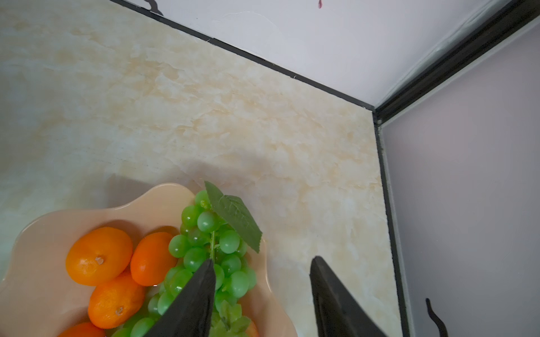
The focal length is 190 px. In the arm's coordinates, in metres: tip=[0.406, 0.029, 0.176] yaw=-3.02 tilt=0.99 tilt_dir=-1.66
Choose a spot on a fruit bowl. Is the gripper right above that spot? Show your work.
Fruit bowl: pixel (44, 302)
Spot straight below the gripper: (235, 271)
Error right in the image ≈ -0.149 m
Error up in the image ≈ -0.023 m
Image right, in the arm's axes = (cos(yaw), sin(yaw)) = (cos(-3.02), sin(-3.02)) = (-0.993, -0.121)
Image up, in the arm's axes = (-sin(yaw), cos(yaw)) = (0.121, -0.993)
Move = error right × image right + error up × image up = -0.149 × (-0.993, -0.121) + (-0.023) × (0.121, -0.993) = (0.145, 0.041) m
Goal = tip + move = (0.406, 0.029) + (0.145, 0.041) = (0.551, 0.070) m
Distance to move = √(0.145² + 0.041²) = 0.151 m
Lined up (within 0.02 m)? 0.151 ≥ 0.02, so no
